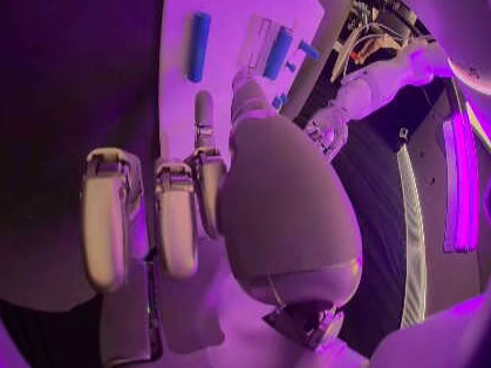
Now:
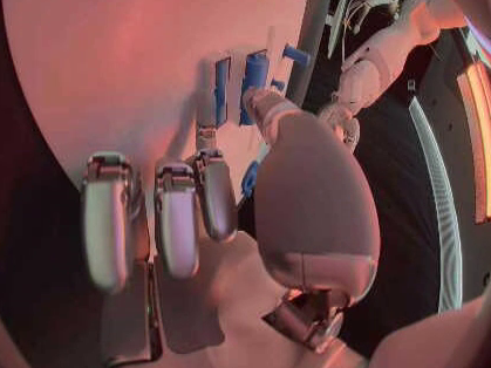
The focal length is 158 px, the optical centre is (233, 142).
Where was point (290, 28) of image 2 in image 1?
[307, 28]
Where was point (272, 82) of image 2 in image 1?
[286, 63]
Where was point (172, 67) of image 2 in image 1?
[240, 4]
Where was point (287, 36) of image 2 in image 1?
[304, 34]
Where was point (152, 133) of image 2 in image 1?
[215, 39]
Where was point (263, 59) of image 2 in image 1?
[289, 32]
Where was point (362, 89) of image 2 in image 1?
[355, 102]
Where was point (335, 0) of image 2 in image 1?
[348, 31]
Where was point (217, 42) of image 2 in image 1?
[264, 7]
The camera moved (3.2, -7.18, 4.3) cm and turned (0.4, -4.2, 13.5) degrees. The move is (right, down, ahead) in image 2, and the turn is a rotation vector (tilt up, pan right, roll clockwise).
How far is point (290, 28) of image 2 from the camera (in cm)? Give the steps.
In image 1: (307, 28)
Lens distortion: too large to triangulate
Depth ≈ 23.5 cm
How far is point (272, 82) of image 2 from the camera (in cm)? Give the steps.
In image 1: (286, 63)
Lens distortion: too large to triangulate
Depth ≈ 24.1 cm
